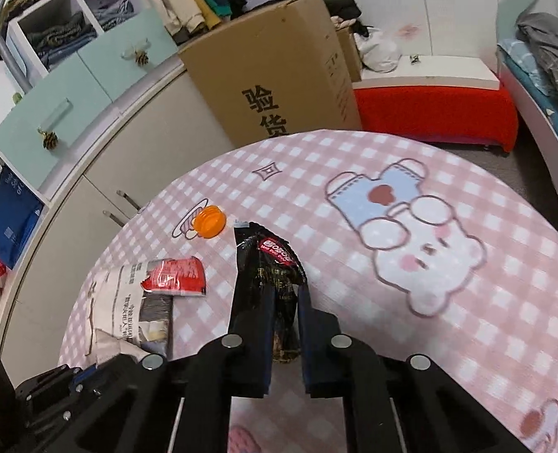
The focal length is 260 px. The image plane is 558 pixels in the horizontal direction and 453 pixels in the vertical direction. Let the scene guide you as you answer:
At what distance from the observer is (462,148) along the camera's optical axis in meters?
0.985

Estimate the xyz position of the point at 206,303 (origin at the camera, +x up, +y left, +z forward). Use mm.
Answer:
(-60, 57, 191)

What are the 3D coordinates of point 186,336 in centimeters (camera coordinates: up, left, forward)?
(-8.6, 7.3, 17.8)

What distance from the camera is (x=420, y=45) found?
0.891 meters

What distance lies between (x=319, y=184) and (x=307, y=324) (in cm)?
14.8

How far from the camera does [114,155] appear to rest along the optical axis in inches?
23.26

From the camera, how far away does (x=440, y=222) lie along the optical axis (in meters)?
0.151

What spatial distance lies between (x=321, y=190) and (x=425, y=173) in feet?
0.288

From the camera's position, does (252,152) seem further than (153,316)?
Yes

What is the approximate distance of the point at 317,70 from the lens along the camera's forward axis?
2.061 ft

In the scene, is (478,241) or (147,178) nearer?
(478,241)

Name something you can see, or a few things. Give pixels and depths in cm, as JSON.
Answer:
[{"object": "black snack wrapper", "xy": [268, 271], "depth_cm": 12.0}, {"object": "red-sided low platform", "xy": [435, 109], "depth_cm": 86.2}]

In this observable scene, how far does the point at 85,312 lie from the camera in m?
0.254

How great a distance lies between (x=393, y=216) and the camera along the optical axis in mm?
170

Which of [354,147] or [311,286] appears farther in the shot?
[354,147]

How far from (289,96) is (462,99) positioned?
28.65 inches

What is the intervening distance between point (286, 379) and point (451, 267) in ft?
0.401

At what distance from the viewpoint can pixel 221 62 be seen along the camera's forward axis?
67.0cm
